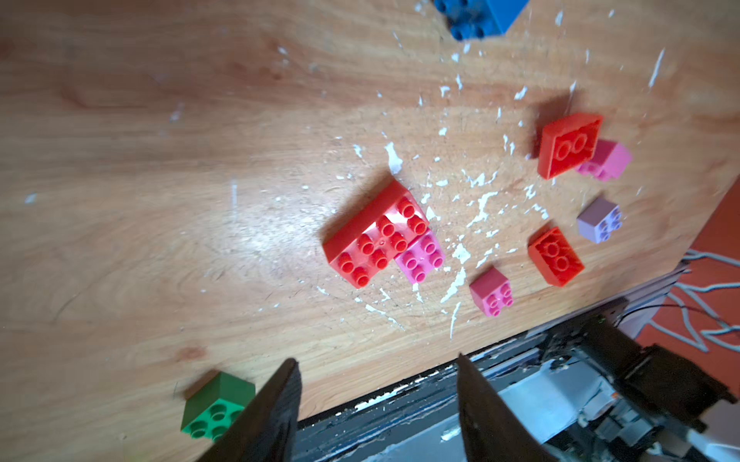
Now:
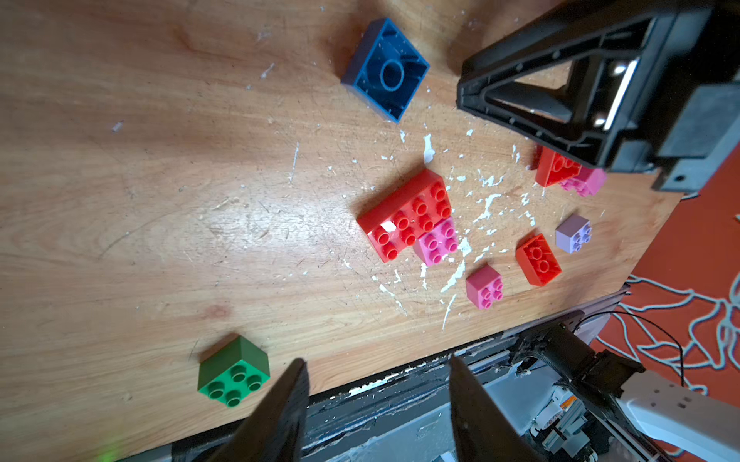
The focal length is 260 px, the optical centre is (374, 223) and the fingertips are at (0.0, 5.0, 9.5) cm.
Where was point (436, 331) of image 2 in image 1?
[443, 341]
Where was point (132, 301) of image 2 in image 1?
[100, 355]
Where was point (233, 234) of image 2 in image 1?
[186, 280]
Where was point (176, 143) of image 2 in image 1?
[99, 204]
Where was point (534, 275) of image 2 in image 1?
[550, 274]
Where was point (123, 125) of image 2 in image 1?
[36, 196]
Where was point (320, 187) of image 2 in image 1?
[271, 220]
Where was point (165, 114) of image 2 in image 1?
[78, 178]
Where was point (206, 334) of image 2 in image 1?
[185, 374]
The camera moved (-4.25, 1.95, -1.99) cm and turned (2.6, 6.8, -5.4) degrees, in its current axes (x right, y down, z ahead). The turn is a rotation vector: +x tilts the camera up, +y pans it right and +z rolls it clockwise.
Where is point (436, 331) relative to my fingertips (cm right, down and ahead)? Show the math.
Same point in image 1: (443, 341)
Lens distortion: small
Without the rotation = (443, 341) rotated by (-2.6, -6.8, 5.4) degrees = (400, 357)
Parallax in x = 400 - 436 = -36 px
Pixels from centre = 400 - 374 = 26 px
Depth = (focal length * move right - pixels from centre * move ahead) / parallax = (260 * (-4.25) - 26 * (-1.99)) / (-36) = (-1105 - (-51.74)) / (-36) = -1053.26 / (-36) = 29.3 cm
Right of the camera ≈ 7.1 cm
Down from the camera ≈ 11.4 cm
From the fingertips = (right, down, depth) - fingertips = (7.1, 11.4, 29.3) - (0.0, 5.0, 9.5) = (7.1, 6.4, 19.8) cm
Would closing now pinch that exact spot? no
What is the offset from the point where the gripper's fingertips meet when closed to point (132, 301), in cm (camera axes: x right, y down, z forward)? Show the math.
Same point in image 1: (100, 355)
Lens distortion: small
Without the rotation = (100, 355) rotated by (-2.6, -6.8, 5.4) degrees = (2, 359)
Parallax in x = 2 - 132 = -130 px
Pixels from centre = 2 - 374 = -372 px
Depth = (focal length * move right - pixels from centre * move ahead) / parallax = (260 * (-4.25) - (-372) * (-1.99)) / (-130) = (-1105 - 740.28) / (-130) = -1845.28 / (-130) = 14.2 cm
Right of the camera ≈ -13.3 cm
Down from the camera ≈ 4.0 cm
From the fingertips = (right, down, depth) - fingertips = (-13.3, 4.0, 14.2) - (0.0, 5.0, 9.5) = (-13.3, -1.0, 4.7) cm
Would closing now pinch that exact spot? no
